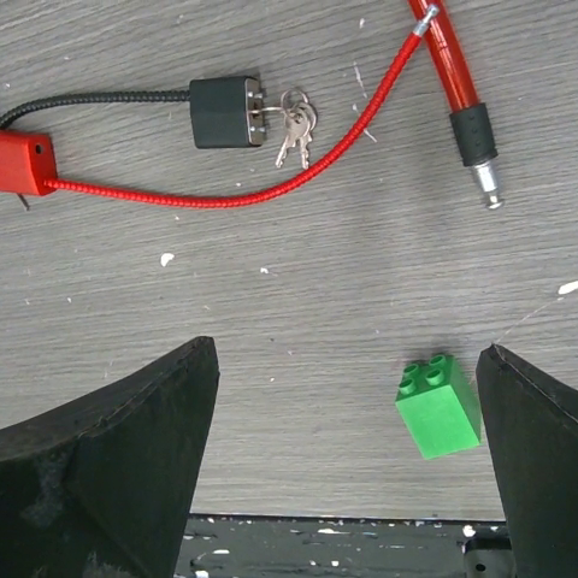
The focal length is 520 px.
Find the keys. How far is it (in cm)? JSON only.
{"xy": [295, 122], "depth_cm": 26.1}
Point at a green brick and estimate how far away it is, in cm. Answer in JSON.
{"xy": [438, 402], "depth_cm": 26.5}
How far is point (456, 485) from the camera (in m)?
0.318
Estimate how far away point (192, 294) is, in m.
0.314
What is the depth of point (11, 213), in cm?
32.4
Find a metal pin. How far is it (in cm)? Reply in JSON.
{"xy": [487, 181], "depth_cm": 24.1}
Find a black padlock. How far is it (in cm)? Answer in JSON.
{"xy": [228, 111], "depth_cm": 25.1}
